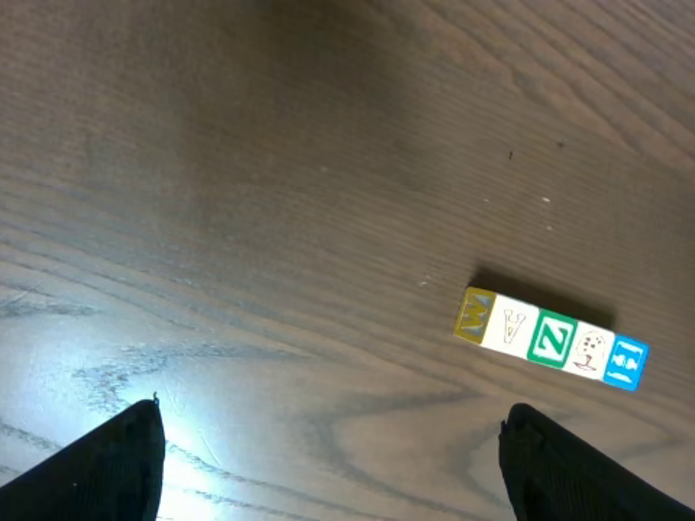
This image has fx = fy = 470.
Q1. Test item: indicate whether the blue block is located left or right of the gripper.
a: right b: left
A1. a

